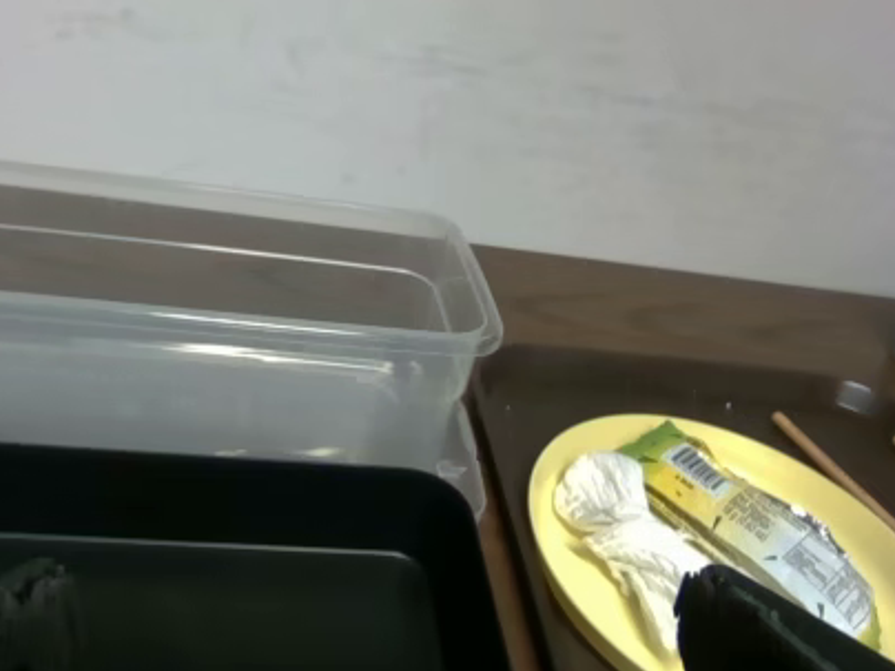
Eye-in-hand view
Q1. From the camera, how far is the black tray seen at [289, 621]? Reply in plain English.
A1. By my estimate, the black tray seen at [289, 621] is 27.1 cm from the camera.

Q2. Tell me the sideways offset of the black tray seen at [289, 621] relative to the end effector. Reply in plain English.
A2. The lateral shift required before the jaws line up with the black tray seen at [289, 621] is 3.4 cm left.

